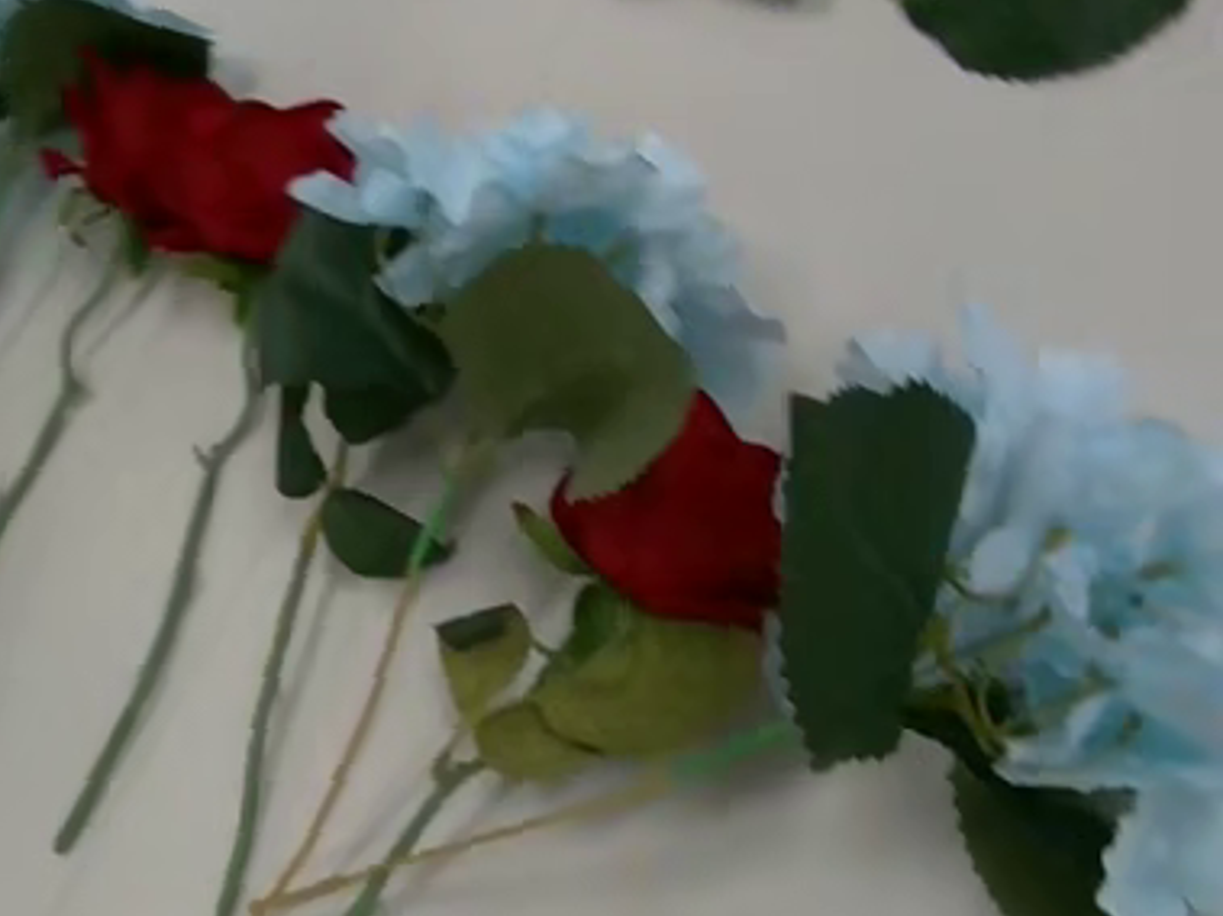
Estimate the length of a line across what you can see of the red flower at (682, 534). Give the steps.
Actual size: about 6.2 cm
Edges: (622, 595), (768, 449)
Size in the image = sqrt((768 - 622)^2 + (595 - 449)^2) = 206 px
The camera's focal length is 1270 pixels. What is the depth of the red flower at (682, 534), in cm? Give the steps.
Depth = focal length * actual size / size in the image = 1270 * 6.2 / 206 = 38.2 cm
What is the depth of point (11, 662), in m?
0.525
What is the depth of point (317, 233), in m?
0.431
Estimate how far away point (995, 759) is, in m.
0.293
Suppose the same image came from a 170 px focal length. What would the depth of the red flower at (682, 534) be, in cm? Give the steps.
Depth = focal length * actual size / size in the image = 170 * 6.2 / 206 = 5.1 cm
